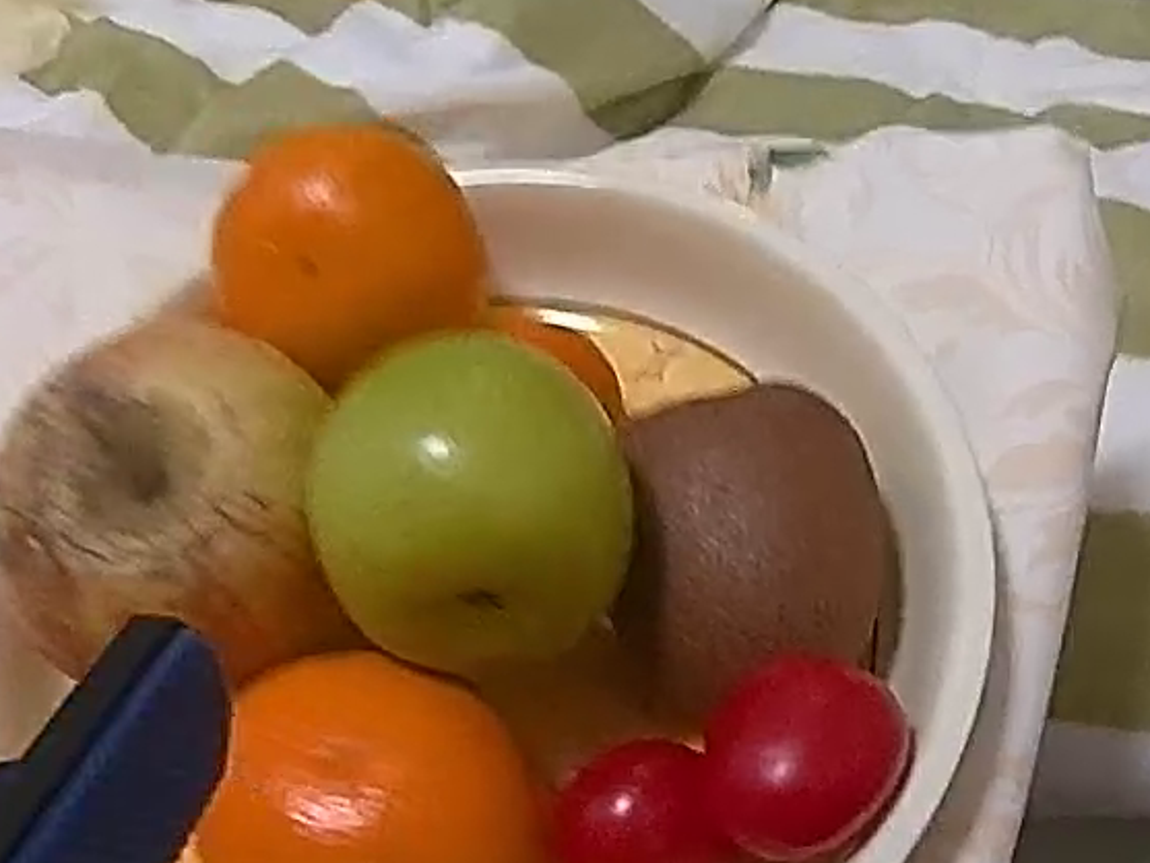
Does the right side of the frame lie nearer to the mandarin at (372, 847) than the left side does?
No.
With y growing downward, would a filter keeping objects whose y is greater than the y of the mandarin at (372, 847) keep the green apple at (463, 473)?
No.
